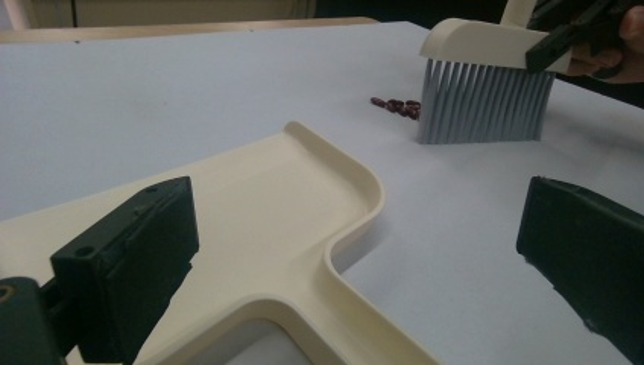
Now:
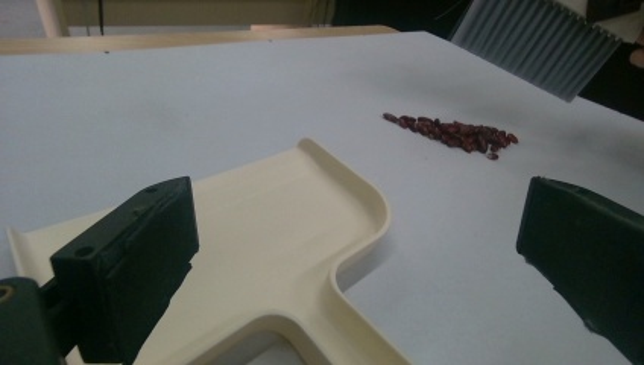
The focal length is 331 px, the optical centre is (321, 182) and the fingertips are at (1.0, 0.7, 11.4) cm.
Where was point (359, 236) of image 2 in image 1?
[352, 217]
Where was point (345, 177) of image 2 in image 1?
[335, 158]
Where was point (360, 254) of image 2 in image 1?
[355, 235]
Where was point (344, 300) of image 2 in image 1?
[341, 281]
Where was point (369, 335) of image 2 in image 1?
[370, 316]
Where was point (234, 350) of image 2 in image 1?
[224, 340]
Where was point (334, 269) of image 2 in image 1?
[329, 251]
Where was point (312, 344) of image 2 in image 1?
[308, 328]
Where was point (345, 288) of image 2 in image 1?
[342, 269]
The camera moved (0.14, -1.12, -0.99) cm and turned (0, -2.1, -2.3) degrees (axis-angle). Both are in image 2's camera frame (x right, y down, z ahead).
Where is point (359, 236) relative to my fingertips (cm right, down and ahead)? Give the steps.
Same point in image 1: (352, 217)
Lens distortion: small
Without the rotation = (352, 217) rotated by (0, 2.1, 2.3) degrees = (363, 219)
Parallax in y = 219 − 236 = -17 px
Pixels from centre = 219 − 182 = 37 px
Depth = (focal length × move down − pixels from centre × move ahead) / parallax = (331 × (-1.12) − 37 × (-0.99)) / (-17) = (-370.72 − (-36.63)) / (-17) = -334.09 / (-17) = 19.7 cm
Right of the camera = (x − centre x) × depth / focal length = (359 − 321) × 19.7 / 331 = 2.3 cm
Down from the camera = (y − centre y) × depth / focal length = (236 − 182) × 19.7 / 331 = 3.2 cm
From the fingertips = (right, down, depth) − fingertips = (2.3, 3.2, 19.7) − (1.0, 0.7, 11.4) = (1.3, 2.5, 8.3) cm
Would closing now pinch that exact spot? no
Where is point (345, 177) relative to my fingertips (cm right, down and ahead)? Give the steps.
Same point in image 1: (335, 158)
Lens distortion: small
Without the rotation = (335, 158) rotated by (0, 2.1, 2.3) degrees = (348, 159)
Parallax in y = 159 − 177 = -18 px
Pixels from centre = 159 − 182 = -23 px
Depth = (focal length × move down − pixels from centre × move ahead) / parallax = (331 × (-1.12) − (-23) × (-0.99)) / (-18) = (-370.72 − 22.77) / (-18) = -393.49 / (-18) = 21.9 cm
Right of the camera = (x − centre x) × depth / focal length = (345 − 321) × 21.9 / 331 = 1.6 cm
Down from the camera = (y − centre y) × depth / focal length = (177 − 182) × 21.9 / 331 = -0.3 cm
From the fingertips = (right, down, depth) − fingertips = (1.6, -0.3, 21.9) − (1.0, 0.7, 11.4) = (0.6, -1.0, 10.5) cm
Would closing now pinch that exact spot? no
